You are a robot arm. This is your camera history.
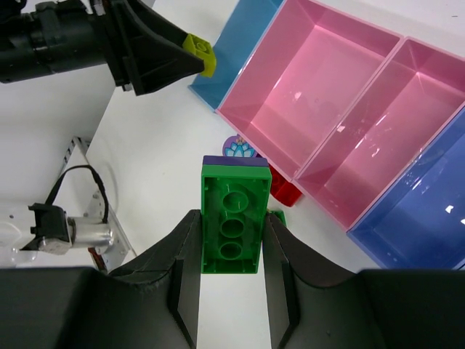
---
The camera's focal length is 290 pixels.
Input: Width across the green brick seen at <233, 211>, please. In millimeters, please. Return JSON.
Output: {"answer_mm": 30}
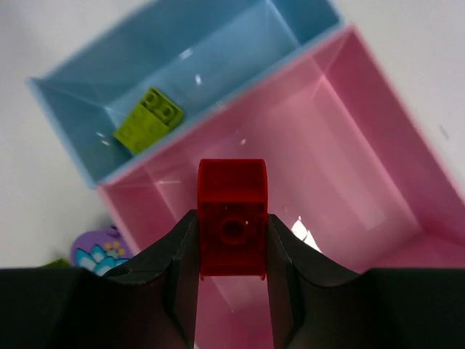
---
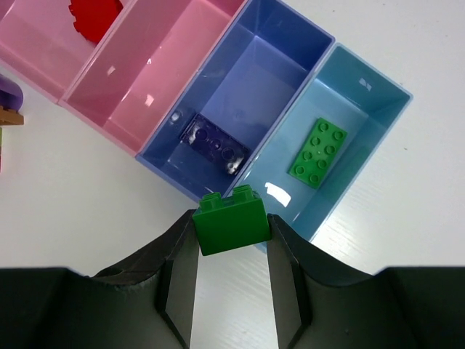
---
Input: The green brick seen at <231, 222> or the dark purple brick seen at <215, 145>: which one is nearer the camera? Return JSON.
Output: {"answer": "green brick"}
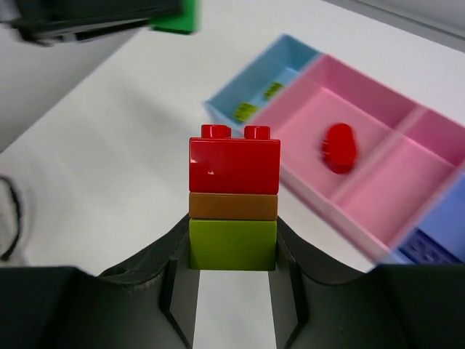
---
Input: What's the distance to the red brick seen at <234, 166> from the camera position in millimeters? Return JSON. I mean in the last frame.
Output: {"answer_mm": 103}
